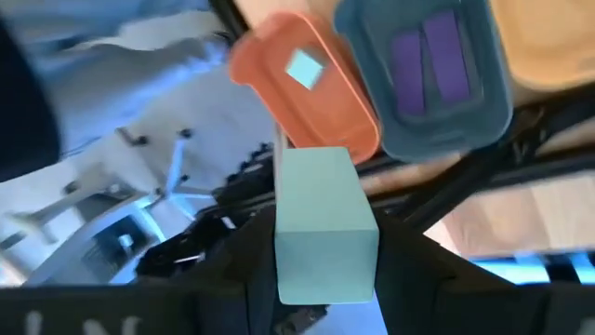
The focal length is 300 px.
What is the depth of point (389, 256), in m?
0.082
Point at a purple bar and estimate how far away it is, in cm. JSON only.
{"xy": [441, 29], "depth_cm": 24.9}
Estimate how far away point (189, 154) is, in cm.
169.3
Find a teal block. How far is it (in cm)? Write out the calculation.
Pixel: (327, 234)
Opposite edges: (275, 227), (376, 223)
Size in pixels = sqrt((376 - 275)**2 + (227 - 223)**2) = 101 px
True size ~ 2.8 cm
Distance from the camera = focal length * true size / size in pixels = 300 * 2.8 / 101 = 8.3 cm
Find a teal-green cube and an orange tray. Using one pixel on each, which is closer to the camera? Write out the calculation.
Teal-green cube: at (307, 64), depth ~ 29.2 cm
Orange tray: at (325, 116), depth ~ 34.5 cm
Compare the depths: 29.2 < 34.5
Answer: teal-green cube
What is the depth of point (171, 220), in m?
1.854
